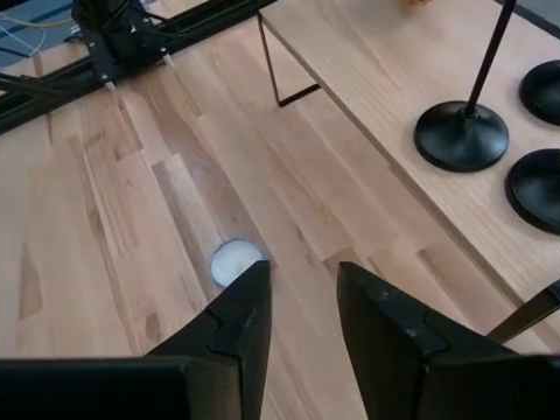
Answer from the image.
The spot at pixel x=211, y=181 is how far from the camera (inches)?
19.9 inches
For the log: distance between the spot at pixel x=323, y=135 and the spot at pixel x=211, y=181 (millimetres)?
163 millimetres
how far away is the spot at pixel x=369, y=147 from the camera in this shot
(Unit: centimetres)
49.4 centimetres
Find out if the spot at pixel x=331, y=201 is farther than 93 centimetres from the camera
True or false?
false
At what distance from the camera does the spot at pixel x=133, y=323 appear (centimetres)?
42.0 centimetres
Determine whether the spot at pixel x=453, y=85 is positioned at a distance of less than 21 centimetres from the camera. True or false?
false
